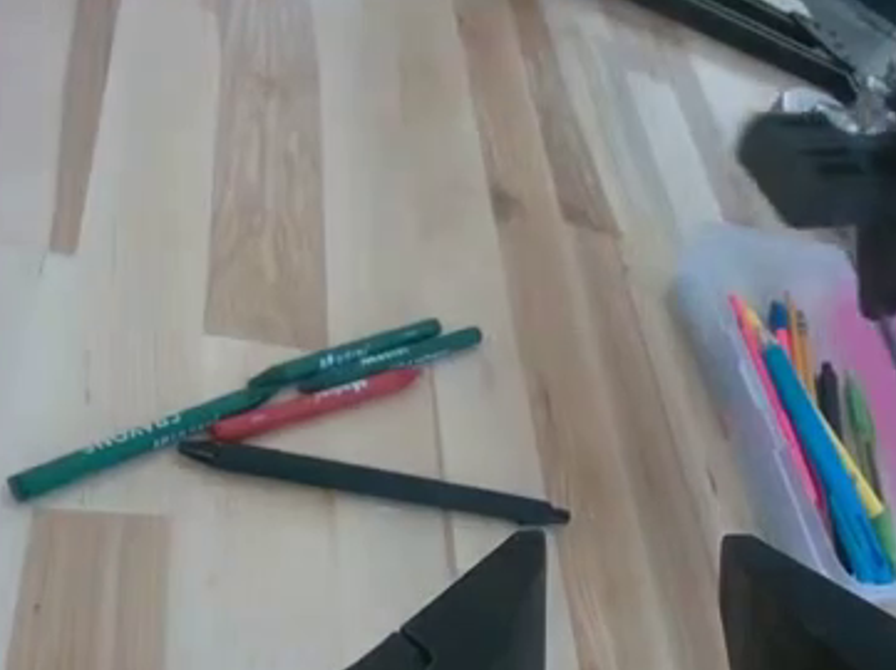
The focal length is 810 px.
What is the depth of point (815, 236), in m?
0.566
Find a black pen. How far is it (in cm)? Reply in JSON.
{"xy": [237, 457], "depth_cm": 26.9}
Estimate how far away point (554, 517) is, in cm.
32.2
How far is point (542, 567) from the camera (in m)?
0.096
